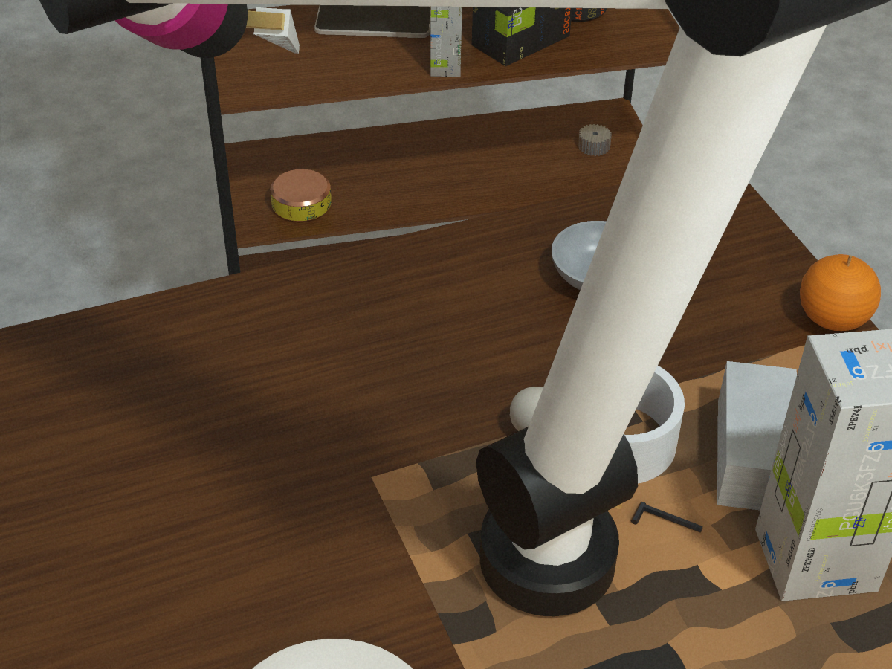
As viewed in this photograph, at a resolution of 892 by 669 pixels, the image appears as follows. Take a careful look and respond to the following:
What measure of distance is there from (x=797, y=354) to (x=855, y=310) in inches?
2.34

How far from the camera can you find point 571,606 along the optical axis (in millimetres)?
932

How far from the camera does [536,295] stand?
118.2 cm

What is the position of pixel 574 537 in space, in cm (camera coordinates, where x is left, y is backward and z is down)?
(-8.7, -91.4, 13.6)

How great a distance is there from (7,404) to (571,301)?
47.6 cm

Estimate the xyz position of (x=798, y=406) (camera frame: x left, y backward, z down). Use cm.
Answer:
(-23.1, -88.8, 4.7)

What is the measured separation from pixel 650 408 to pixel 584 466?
0.25 metres

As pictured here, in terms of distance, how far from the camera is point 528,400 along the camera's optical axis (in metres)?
1.04

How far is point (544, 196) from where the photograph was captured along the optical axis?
6.456ft

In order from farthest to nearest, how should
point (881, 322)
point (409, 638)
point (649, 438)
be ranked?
point (881, 322) → point (649, 438) → point (409, 638)

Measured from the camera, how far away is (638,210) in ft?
2.14

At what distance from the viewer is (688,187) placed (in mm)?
625

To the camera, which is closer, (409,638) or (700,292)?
(409,638)

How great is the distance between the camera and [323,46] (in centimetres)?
184.0

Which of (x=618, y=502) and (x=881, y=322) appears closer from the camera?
(x=618, y=502)

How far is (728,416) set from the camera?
1017mm

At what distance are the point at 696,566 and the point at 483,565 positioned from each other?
0.507 ft
